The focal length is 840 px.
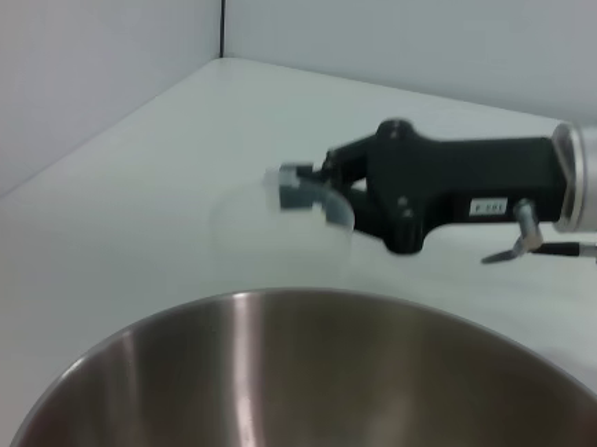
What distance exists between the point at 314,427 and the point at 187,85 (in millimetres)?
494

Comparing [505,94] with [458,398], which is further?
[505,94]

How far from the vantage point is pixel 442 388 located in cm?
36.3

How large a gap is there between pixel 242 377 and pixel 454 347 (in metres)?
0.091

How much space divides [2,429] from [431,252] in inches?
11.93

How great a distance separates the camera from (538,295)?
1.776 feet

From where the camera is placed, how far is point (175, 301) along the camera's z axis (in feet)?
1.643

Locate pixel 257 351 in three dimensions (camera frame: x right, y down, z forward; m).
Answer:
(-0.018, 0.056, 0.365)

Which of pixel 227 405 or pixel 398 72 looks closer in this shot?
pixel 227 405

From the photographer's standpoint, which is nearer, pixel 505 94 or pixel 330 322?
pixel 330 322

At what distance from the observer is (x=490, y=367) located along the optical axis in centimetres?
35.2

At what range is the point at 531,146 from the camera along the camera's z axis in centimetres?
43.7

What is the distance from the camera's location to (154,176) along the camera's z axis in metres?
0.637

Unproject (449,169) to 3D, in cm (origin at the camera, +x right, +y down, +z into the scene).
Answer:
(7.5, -2.7, 43.0)

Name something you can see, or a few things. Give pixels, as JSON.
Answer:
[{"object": "grain cup", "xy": [278, 212]}]

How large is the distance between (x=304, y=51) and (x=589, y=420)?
58.7 cm

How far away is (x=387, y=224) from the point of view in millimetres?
429

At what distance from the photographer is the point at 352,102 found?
794mm
